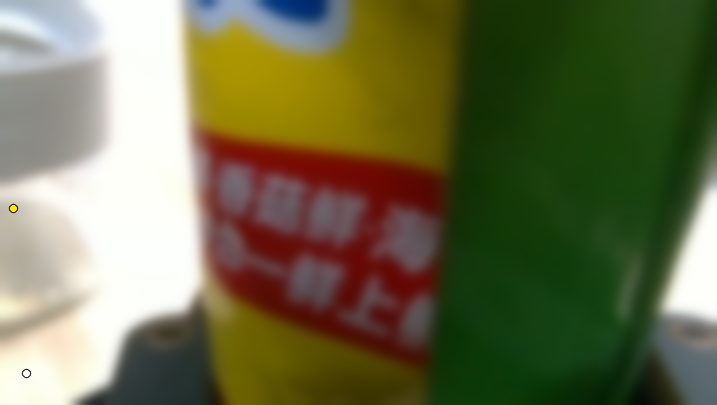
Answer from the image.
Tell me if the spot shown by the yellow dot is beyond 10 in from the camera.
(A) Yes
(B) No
B
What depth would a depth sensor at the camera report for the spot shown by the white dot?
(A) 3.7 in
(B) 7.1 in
B
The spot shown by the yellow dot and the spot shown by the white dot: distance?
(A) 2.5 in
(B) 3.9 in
A
